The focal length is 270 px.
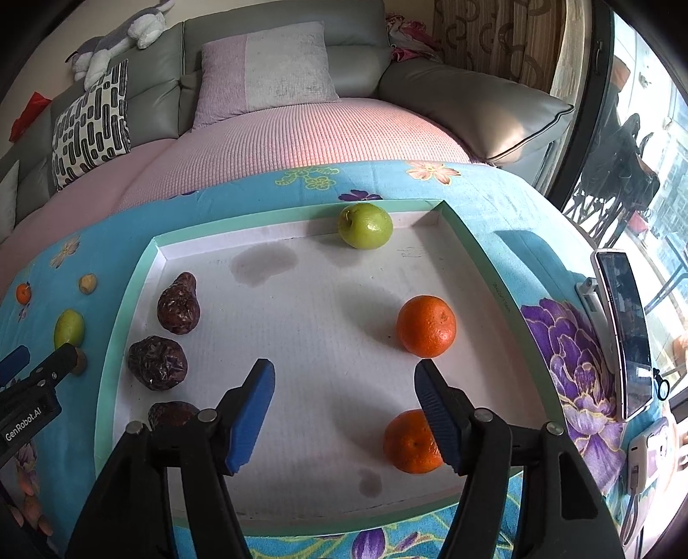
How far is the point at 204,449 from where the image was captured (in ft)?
0.186

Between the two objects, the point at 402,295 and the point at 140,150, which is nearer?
the point at 402,295

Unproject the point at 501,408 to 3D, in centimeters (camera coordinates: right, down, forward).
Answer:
(10.6, 7.5, 14.1)

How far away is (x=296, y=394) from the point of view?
5.98 inches

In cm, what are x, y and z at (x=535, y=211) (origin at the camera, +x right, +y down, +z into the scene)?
(26.5, -11.6, 27.8)

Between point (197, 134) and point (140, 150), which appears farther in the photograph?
point (140, 150)

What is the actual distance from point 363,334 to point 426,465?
0.316 feet

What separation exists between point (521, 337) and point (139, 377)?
0.264 metres

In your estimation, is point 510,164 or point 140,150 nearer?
point 510,164

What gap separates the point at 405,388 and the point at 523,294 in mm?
140

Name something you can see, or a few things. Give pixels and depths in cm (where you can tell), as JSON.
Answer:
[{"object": "green apple", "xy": [365, 226], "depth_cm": 19.6}, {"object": "phone", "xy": [625, 331]}, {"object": "shallow tray", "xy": [138, 284], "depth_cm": 18.0}]

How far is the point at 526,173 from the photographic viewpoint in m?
0.438

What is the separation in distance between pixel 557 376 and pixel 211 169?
511 millimetres

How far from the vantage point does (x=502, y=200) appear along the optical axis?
0.290m

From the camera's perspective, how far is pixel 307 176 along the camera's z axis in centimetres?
31.0

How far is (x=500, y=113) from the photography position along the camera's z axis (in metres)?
0.355

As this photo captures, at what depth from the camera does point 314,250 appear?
0.744 ft

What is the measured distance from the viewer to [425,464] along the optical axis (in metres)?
0.104
